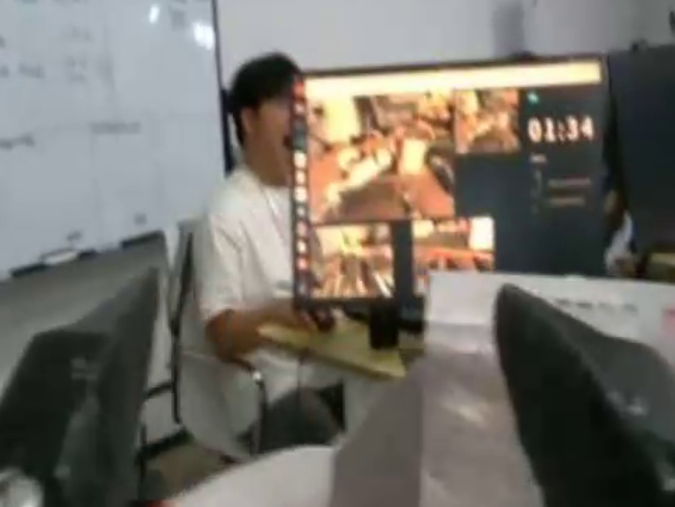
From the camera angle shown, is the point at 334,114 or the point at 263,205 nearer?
the point at 334,114

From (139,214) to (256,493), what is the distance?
2.87 metres

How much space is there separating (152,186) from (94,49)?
50.7cm

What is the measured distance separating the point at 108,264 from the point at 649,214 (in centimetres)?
219.3

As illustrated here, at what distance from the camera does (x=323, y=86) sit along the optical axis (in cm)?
145.8

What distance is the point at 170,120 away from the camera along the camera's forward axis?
10.344 ft

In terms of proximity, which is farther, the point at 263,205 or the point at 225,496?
the point at 263,205

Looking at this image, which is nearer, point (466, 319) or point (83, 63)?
point (466, 319)

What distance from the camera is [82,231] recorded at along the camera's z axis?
287.2cm

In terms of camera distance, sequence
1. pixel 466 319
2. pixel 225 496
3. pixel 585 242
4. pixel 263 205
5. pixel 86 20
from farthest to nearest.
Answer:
pixel 86 20, pixel 263 205, pixel 585 242, pixel 466 319, pixel 225 496

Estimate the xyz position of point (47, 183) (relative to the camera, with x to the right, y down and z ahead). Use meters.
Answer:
(-1.211, -0.221, 2.764)

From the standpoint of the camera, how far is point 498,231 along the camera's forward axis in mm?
1431

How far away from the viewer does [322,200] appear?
4.719 ft

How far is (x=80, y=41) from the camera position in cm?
283.8

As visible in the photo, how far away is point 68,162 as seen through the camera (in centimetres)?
282.5

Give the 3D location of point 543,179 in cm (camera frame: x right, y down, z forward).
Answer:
(40.9, -10.9, 143.3)

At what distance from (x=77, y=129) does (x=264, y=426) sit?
152.9 cm

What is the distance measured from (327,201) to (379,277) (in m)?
0.16

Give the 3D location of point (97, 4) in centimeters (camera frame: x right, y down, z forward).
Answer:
(-102.2, -78.9, 288.0)

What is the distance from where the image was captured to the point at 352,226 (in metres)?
1.43

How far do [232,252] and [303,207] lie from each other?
0.70m

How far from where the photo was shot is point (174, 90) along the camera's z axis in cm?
315.6

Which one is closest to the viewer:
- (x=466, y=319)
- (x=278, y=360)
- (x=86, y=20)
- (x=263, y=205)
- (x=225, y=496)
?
(x=225, y=496)
